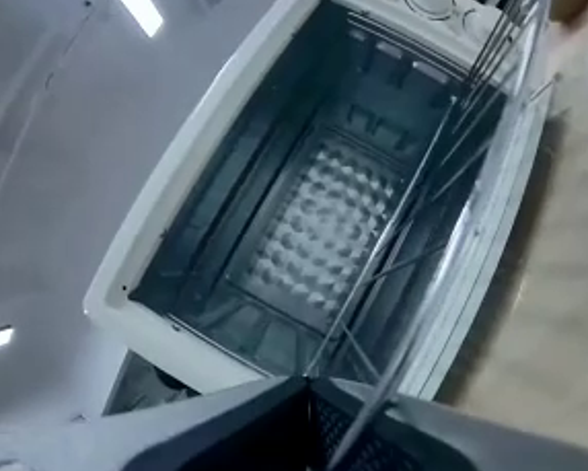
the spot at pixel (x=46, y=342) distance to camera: 3246 millimeters
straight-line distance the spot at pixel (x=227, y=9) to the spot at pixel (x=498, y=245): 4344 millimeters
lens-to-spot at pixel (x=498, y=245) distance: 187 millimeters
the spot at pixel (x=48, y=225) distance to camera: 3077 millimeters
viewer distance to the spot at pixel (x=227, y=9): 3327 millimeters
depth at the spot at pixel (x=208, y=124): 223 millimeters
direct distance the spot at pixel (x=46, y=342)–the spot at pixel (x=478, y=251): 4645 millimeters
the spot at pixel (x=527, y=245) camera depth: 194 millimeters
